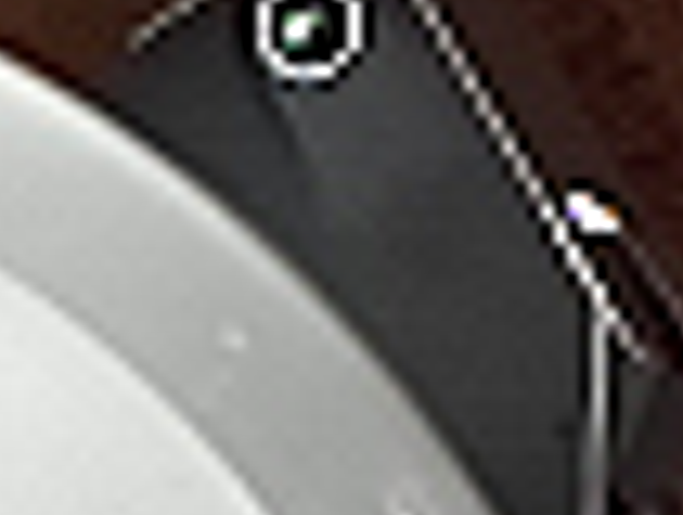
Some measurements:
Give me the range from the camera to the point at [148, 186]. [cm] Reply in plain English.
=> Close to 12.1 cm.
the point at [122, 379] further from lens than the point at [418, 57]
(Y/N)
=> N
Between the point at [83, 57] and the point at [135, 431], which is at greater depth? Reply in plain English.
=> The farther one is the point at [83, 57].
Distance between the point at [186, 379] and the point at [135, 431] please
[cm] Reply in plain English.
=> roughly 4.1 cm
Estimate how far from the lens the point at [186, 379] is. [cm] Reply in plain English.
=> Somewhere near 12.2 cm.
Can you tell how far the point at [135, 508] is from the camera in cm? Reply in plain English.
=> Looks like 16.1 cm.
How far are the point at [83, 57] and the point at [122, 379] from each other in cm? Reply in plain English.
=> I get 82.1 cm.
